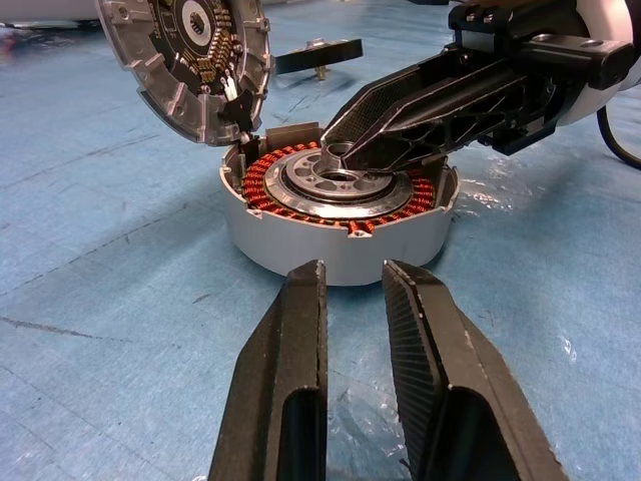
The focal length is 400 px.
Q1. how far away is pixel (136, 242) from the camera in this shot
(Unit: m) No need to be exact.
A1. 0.17 metres

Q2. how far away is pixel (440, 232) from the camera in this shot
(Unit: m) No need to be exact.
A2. 0.15 metres

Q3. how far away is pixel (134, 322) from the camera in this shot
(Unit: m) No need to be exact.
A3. 0.13 metres

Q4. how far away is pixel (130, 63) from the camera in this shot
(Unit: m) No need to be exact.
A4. 0.12 metres

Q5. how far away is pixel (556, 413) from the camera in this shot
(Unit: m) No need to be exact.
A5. 0.11 metres

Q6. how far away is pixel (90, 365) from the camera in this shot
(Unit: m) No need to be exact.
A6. 0.12 metres

